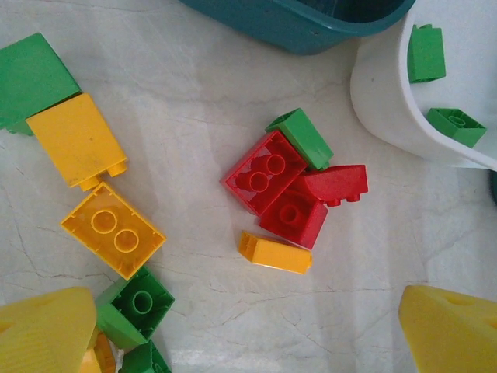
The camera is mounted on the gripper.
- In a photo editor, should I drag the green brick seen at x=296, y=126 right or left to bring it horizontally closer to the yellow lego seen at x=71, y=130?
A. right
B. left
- B
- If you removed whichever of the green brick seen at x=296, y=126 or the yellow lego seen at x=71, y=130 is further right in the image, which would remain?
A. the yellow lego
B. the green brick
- A
